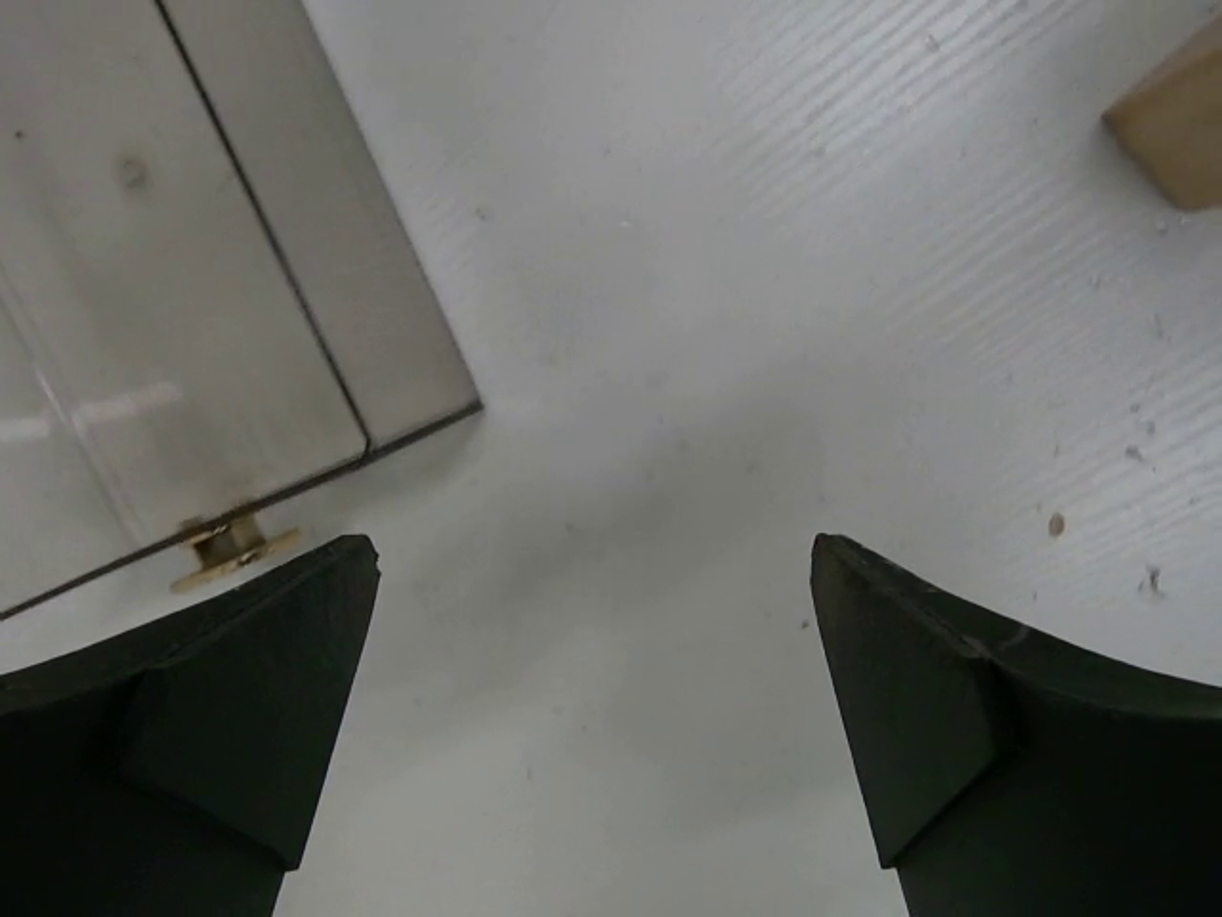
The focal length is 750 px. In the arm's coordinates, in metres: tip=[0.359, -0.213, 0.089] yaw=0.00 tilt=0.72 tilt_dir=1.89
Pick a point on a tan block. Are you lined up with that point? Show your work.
Tan block: pixel (1175, 125)
Spot straight below the gripper: (660, 477)
Gap right in the image ≈ 0.106 m
Gap up in the image ≈ 0.081 m
Image right, in the arm's axes = (cos(yaw), sin(yaw)) = (cos(0.00), sin(0.00)) = (1.000, 0.000)
Image up, in the arm's axes = (-sin(yaw), cos(yaw)) = (0.000, 1.000)
Move = gap right × image right + gap up × image up = 0.106 × (1.000, 0.000) + 0.081 × (0.000, 1.000) = (0.106, 0.081) m
Target = tip + move = (0.359, -0.213) + (0.106, 0.081) = (0.465, -0.132) m
Distance to move = √(0.106² + 0.081²) = 0.133 m
Lined up (within 0.02 m)? 0.133 ≥ 0.02, so no
